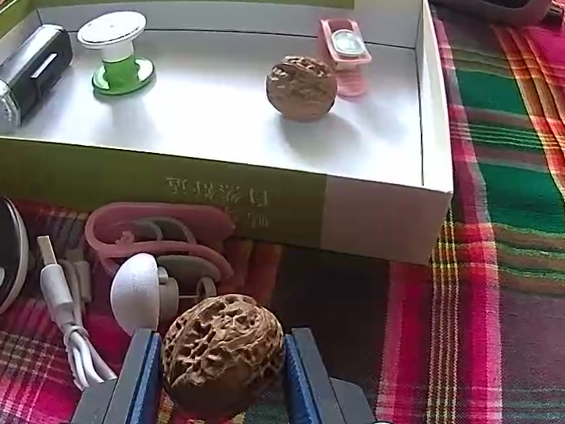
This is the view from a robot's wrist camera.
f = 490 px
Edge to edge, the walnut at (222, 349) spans 0.03m.
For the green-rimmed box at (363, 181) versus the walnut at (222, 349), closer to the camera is the walnut.
